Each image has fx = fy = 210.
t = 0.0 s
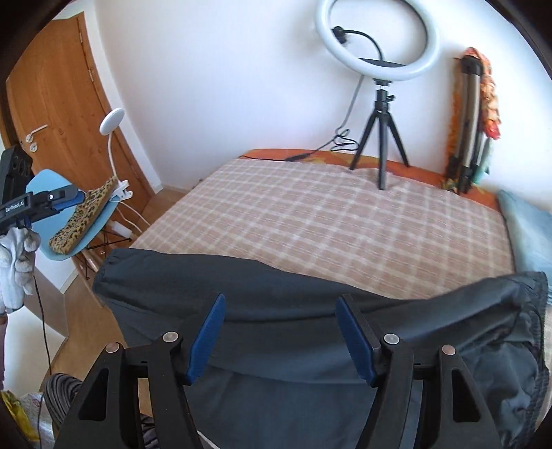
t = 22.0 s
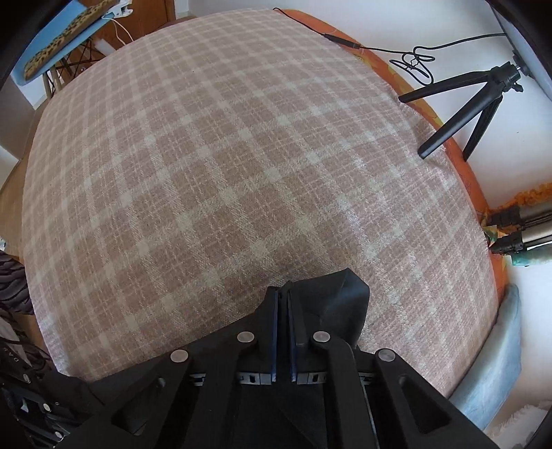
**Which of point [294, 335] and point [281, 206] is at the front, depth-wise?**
point [294, 335]

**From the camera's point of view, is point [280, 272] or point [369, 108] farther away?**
point [369, 108]

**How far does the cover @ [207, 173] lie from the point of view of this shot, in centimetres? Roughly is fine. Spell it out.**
thirteen centimetres

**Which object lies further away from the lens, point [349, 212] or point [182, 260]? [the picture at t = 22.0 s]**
point [349, 212]

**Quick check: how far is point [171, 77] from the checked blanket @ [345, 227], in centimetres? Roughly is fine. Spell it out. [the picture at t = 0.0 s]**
ninety-five centimetres

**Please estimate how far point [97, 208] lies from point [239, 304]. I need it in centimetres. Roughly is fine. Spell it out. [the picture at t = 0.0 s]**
sixty-eight centimetres

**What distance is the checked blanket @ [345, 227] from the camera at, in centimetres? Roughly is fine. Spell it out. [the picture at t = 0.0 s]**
thirty-four centimetres

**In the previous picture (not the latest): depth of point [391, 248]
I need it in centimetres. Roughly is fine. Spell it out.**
twenty-nine centimetres

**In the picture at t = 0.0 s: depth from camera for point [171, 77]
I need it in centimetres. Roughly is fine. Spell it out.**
sixty-four centimetres

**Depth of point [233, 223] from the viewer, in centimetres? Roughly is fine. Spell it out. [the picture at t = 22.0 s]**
thirteen centimetres

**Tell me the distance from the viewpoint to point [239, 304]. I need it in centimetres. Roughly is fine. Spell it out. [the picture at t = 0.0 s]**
twenty-six centimetres

